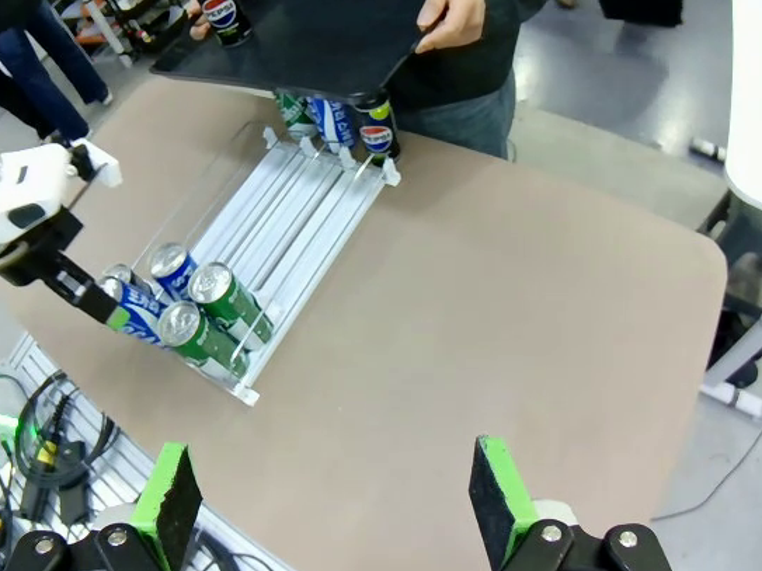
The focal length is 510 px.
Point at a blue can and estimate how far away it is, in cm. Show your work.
Position in the image: (173, 267)
Edges: (161, 284), (191, 259)
Apparent size = √((191 − 161)² + (284 − 259)²) = 39 px
Actual size ≈ 4.5 cm
Distance from the camera = focal length × actual size / apparent size = 510 × 4.5 / 39 = 58.8 cm
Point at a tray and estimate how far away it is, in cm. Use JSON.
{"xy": [336, 31], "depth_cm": 57.5}
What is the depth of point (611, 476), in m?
0.461
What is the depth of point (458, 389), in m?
0.552
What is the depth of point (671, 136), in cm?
168.4
